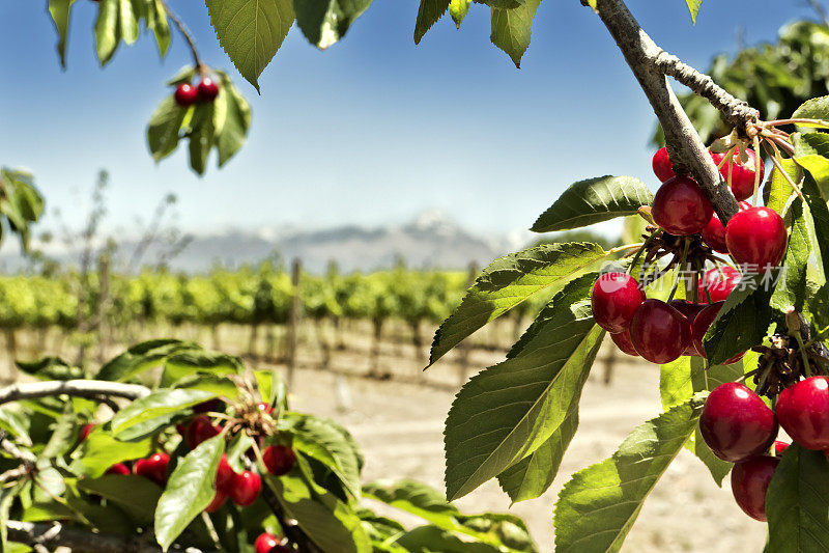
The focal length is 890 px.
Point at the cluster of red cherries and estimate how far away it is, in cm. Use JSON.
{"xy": [713, 286], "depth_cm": 29.1}
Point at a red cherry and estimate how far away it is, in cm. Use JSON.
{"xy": [737, 422], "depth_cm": 25.0}
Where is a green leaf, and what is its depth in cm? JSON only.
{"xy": [523, 392], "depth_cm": 29.2}
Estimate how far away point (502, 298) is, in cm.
29.3
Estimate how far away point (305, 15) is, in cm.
21.8
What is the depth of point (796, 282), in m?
0.251
